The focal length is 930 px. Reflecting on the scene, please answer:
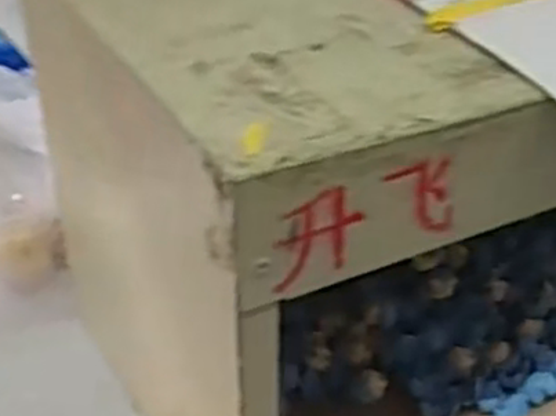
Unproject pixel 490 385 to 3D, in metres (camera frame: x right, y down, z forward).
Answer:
(0.149, 0.124, 0.631)

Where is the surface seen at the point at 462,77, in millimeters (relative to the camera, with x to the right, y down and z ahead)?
(90, -64, 454)

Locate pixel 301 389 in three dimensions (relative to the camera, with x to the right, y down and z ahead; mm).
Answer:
(16, 125, 635)

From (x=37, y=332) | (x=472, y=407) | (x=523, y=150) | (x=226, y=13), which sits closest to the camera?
(x=523, y=150)

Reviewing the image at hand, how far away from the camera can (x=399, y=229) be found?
1.435 feet

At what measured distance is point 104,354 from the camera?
692 mm

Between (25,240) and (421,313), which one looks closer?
(421,313)

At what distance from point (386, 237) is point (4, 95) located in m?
0.43

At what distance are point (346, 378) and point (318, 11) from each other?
0.26 metres

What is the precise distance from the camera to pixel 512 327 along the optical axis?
66.6cm

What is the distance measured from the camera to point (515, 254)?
709 mm

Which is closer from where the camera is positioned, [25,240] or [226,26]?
[226,26]

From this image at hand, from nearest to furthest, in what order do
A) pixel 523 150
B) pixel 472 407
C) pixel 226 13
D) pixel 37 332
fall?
1. pixel 523 150
2. pixel 226 13
3. pixel 472 407
4. pixel 37 332

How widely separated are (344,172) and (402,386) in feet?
0.89

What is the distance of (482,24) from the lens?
0.50m

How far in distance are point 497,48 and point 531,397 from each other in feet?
0.87

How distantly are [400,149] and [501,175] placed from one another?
0.07 metres

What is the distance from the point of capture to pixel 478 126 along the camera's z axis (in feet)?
1.41

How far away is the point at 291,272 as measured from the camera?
0.42 meters

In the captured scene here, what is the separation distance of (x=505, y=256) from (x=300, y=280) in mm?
327

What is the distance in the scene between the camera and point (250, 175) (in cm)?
38.3

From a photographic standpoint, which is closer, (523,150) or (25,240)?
(523,150)

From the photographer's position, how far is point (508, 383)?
2.072 feet
